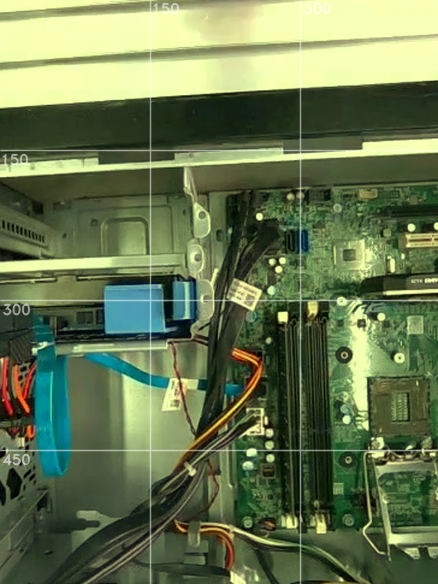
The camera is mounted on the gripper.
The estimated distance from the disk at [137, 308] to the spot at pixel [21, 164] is 7.8 centimeters.
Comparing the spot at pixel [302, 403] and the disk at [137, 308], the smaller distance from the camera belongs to the disk at [137, 308].
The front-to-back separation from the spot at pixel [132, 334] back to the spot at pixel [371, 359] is 13.4 centimeters.
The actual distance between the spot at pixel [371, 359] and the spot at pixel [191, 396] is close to 13.3 centimeters.
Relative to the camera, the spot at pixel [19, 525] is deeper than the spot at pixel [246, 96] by 12.4 centimeters.
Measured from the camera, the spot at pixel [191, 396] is 30.4 centimeters away.
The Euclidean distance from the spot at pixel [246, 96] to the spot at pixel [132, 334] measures 10.9 centimeters.
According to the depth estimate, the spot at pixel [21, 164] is 19.6 centimeters from the camera.
